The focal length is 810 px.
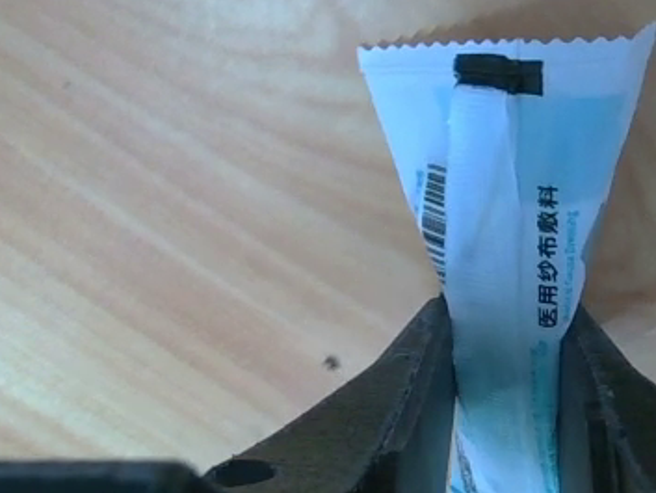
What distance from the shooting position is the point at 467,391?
14.1 cm

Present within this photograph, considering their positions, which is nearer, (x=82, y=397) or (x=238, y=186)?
(x=238, y=186)

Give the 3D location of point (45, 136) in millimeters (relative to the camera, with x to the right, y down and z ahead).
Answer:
(-49, -20, 156)

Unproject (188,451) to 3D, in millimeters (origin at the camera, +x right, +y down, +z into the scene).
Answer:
(-29, 45, 188)

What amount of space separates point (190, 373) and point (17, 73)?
0.216ft

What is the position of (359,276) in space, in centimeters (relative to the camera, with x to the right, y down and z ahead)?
(0.6, 0.6, 15.3)

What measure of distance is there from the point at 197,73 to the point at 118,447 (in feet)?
0.304

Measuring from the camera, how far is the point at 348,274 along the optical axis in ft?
0.503

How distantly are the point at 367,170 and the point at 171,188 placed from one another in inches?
1.44

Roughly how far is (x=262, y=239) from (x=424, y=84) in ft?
0.152

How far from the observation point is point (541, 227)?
121 mm

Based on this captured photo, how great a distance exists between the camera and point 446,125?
0.410 ft

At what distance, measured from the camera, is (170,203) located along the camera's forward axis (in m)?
0.156

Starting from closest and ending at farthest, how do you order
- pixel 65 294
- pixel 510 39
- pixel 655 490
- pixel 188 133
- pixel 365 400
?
pixel 655 490, pixel 365 400, pixel 510 39, pixel 188 133, pixel 65 294

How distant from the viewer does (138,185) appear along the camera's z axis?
0.156 metres

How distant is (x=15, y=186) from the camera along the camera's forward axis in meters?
0.163

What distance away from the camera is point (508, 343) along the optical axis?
0.132 m

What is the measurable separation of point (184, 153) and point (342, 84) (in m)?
0.032

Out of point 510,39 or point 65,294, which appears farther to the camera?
point 65,294

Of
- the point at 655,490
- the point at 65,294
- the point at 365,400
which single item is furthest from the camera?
the point at 65,294

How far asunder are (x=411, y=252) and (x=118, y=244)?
0.184 feet

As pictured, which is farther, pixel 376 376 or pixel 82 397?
pixel 82 397

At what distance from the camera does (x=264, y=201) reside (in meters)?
0.150
